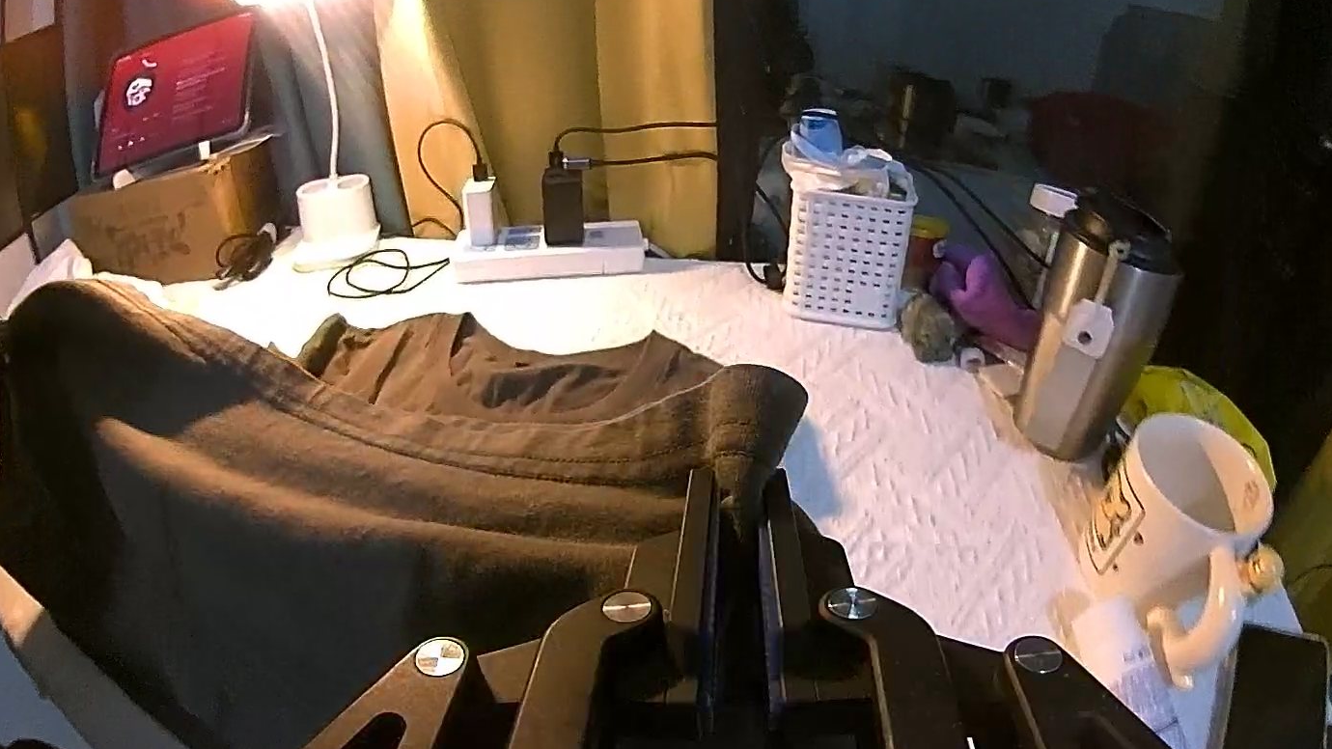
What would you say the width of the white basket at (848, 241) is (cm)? Approximately 9.4 cm.
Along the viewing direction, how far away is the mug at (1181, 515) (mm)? Approximately 214 mm.
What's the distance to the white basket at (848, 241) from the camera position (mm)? Approximately 459 mm.
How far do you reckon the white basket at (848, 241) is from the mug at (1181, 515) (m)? Approximately 0.317 m.
